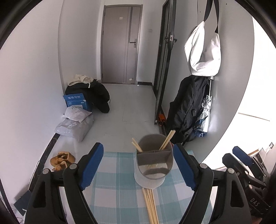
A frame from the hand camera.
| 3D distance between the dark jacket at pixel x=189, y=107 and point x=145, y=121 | 0.86 meters |
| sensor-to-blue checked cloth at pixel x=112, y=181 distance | 0.33 meters |
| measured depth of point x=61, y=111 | 1.02 meters |
